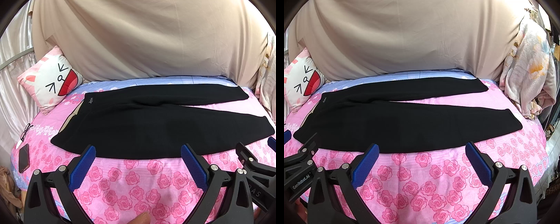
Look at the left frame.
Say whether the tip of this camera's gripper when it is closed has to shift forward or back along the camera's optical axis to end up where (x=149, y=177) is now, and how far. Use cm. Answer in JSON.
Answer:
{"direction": "forward", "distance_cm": 6.8}

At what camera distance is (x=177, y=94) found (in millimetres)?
392

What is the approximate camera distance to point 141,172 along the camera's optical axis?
0.685 feet

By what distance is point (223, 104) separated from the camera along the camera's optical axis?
34.5 cm

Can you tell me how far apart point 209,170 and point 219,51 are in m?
0.558

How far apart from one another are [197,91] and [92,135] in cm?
44.1

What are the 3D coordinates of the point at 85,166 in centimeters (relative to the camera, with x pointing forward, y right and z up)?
(8.5, -5.0, -4.9)

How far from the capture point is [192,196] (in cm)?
14.6

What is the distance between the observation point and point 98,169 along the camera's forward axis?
0.221 m

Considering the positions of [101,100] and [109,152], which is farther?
[101,100]

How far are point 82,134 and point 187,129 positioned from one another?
0.320 meters

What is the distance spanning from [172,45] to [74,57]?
0.559 metres

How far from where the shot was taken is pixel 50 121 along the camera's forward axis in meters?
0.394

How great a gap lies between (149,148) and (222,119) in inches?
10.52

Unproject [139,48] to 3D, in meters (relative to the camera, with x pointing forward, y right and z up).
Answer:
(0.404, 0.003, 0.296)

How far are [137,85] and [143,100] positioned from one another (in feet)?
0.667

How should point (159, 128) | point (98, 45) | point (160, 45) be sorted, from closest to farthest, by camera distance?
point (159, 128) < point (160, 45) < point (98, 45)

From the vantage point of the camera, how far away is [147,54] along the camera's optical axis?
0.429 metres

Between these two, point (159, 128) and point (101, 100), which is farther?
point (101, 100)

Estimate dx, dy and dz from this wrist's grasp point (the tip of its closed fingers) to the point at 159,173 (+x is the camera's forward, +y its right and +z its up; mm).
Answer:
(72, 45, -89)

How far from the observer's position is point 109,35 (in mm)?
369

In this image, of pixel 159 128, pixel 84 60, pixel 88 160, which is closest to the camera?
pixel 88 160

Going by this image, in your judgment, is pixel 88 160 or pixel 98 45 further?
pixel 98 45

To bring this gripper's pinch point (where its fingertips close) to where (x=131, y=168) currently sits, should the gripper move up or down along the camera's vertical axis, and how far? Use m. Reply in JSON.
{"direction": "down", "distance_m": 0.085}

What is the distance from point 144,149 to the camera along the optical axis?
251mm

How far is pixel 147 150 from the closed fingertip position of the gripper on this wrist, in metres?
0.129

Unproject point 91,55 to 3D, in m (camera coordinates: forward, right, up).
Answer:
(0.472, -0.256, 0.329)
